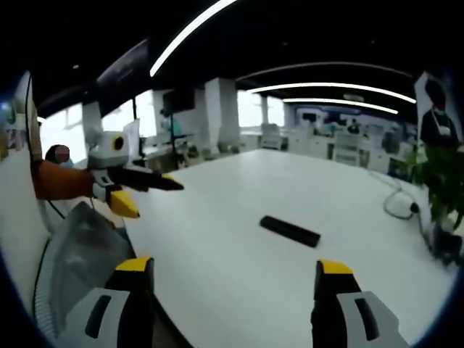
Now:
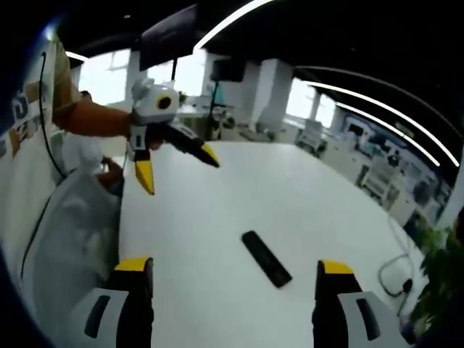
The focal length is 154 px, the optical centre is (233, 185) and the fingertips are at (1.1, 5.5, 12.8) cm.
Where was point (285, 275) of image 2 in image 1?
[314, 235]
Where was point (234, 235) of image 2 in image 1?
[250, 224]
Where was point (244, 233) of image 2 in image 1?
[261, 220]
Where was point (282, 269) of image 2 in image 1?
[309, 233]
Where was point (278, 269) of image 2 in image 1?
[306, 234]
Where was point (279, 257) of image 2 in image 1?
[301, 225]
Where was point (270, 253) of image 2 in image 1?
[292, 225]
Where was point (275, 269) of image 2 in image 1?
[302, 235]
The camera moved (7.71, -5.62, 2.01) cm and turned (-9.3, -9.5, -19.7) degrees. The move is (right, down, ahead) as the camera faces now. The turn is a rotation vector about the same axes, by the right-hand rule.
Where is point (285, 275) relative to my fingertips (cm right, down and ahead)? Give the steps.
Match in image 1: (314, 235)
Lens distortion: large, but it mostly cancels out here
With the camera's turn undone = (314, 235) rotated by (9.3, 9.5, 19.7) degrees = (325, 242)
Parallax in x = 325 − 285 = 40 px
Pixels from centre = 325 − 233 = 92 px
Depth = (focal length × move right − pixels from centre × move ahead) ÷ parallax = (154 × 7.71 − 92 × 2.01) ÷ 40 = (1187.34 − 184.92) ÷ 40 = 1002.42 ÷ 40 = 25.1 cm
Right of the camera ≈ 10.1 cm
Down from the camera ≈ 17.4 cm
From the fingertips = (right, down, depth) − fingertips = (10.1, 17.4, 25.1) − (1.1, 5.5, 12.8) = (9.0, 11.9, 12.3) cm
If I closed now, would that point be between the fingertips? no
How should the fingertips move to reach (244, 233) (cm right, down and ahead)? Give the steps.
Match in image 1: (261, 220)
Lens distortion: small
With the camera's turn undone = (261, 220) rotated by (9.3, 9.5, 19.7) degrees = (277, 207)
Parallax in x = 277 − 244 = 33 px
Pixels from centre = 277 − 233 = 44 px
Depth = (focal length × move right − pixels from centre × move ahead) ÷ parallax = (154 × 7.71 − 44 × 2.01) ÷ 33 = (1187.34 − 88.44) ÷ 33 = 1098.9 ÷ 33 = 33.3 cm
Right of the camera ≈ 2.5 cm
Down from the camera ≈ 10.8 cm
From the fingertips = (right, down, depth) − fingertips = (2.5, 10.8, 33.3) − (1.1, 5.5, 12.8) = (1.4, 5.3, 20.5) cm
If I closed now, would that point be between the fingertips? no
